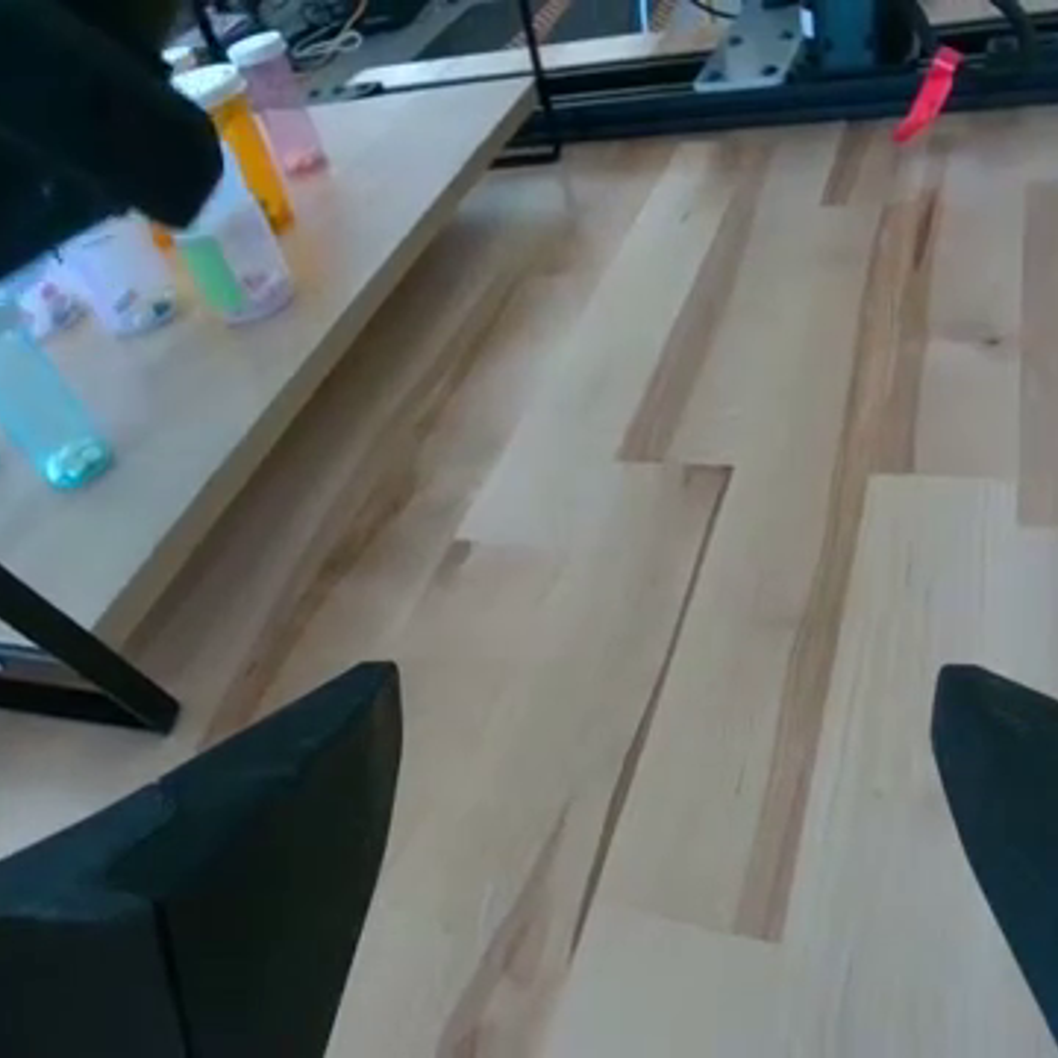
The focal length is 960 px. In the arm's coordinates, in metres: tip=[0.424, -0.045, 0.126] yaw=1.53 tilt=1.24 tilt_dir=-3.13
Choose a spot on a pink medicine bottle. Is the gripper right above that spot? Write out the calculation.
Pink medicine bottle: pixel (260, 54)
Going straight down, the gripper lands: below the picture
Gap right in the picture ≈ -0.163 m
Gap up in the picture ≈ 0.415 m
Picture right, in the arm's axes = (cos(yaw), sin(yaw)) = (cos(1.53), sin(1.53)) = (0.041, 0.999)
Picture up, in the arm's axes = (-sin(yaw), cos(yaw)) = (-0.999, 0.041)
Move = gap right · picture right + gap up · picture up = -0.163 · (0.041, 0.999) + 0.415 · (-0.999, 0.041) = (-0.421, -0.146) m
New position = tip + move = (0.424, -0.045) + (-0.421, -0.146) = (0.003, -0.191) m
Length of the move = √((-0.421)² + (-0.146)²) = 0.446 m
Lined up (within 0.02 m)? 0.446 ≥ 0.02, so no
